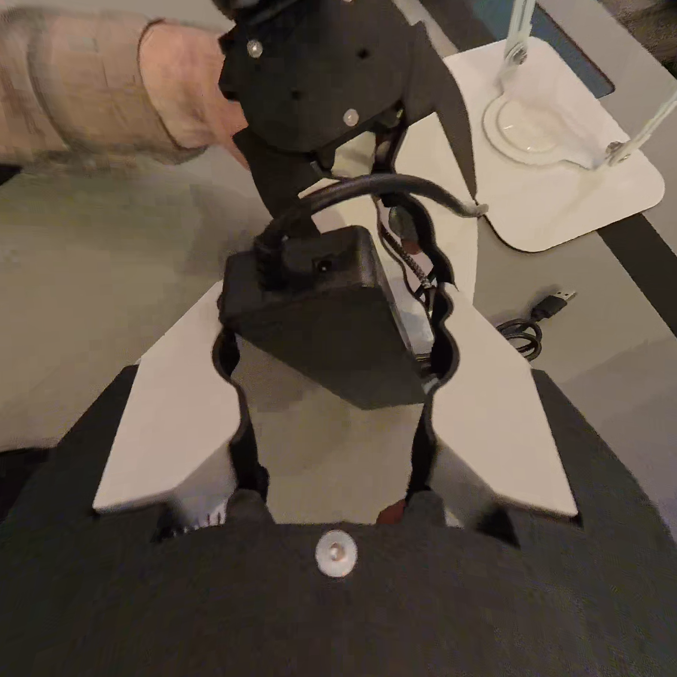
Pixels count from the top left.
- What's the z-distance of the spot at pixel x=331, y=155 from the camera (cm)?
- Approximately 13.7 centimetres.
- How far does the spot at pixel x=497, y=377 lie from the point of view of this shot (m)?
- 0.087 metres.
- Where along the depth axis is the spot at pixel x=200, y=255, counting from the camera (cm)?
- The camera is 28.2 centimetres from the spot at pixel x=200, y=255.
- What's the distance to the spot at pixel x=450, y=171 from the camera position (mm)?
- I'd estimate 144 millimetres.
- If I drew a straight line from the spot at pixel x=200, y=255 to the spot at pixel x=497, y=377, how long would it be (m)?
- Around 0.261 metres, point to point.
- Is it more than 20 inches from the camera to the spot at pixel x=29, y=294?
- No.
